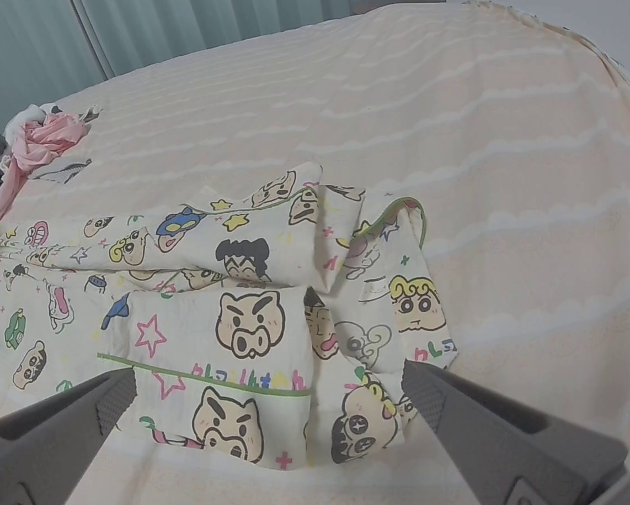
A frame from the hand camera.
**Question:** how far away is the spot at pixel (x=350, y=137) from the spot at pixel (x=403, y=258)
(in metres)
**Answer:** Around 0.186 metres.

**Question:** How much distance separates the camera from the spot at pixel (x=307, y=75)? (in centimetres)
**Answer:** Maybe 50.7 centimetres.

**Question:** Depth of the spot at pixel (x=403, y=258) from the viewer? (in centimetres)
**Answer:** It's 21.4 centimetres away.

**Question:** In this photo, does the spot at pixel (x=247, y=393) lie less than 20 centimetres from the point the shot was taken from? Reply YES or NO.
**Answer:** YES.

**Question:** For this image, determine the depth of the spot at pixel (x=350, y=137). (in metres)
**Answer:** That's 0.332 metres.

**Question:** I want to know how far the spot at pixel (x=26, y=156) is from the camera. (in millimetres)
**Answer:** Estimated at 398 millimetres.

